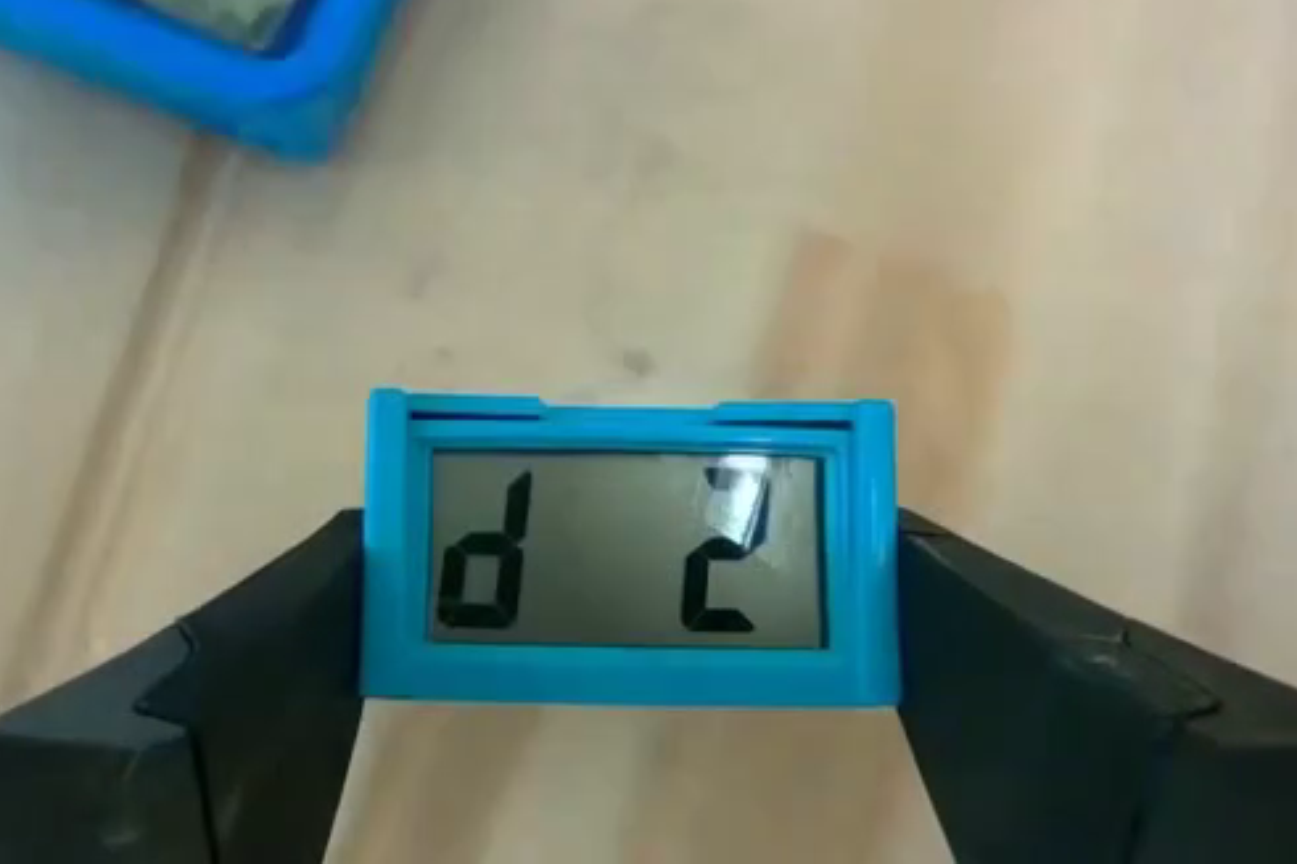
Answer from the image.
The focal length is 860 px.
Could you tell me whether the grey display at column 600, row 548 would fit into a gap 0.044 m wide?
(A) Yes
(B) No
A
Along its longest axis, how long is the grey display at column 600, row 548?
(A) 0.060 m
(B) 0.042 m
B
